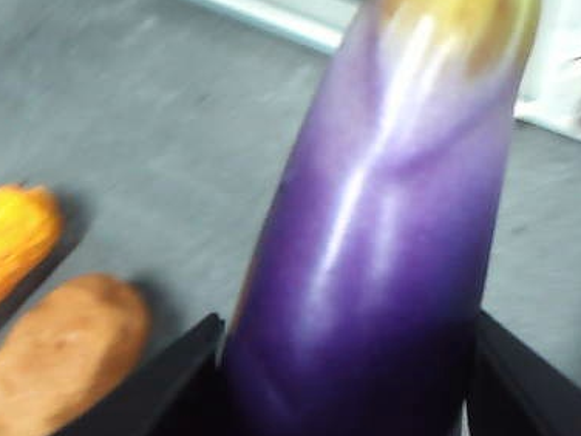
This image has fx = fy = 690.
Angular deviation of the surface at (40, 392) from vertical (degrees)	79
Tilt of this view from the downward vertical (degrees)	27
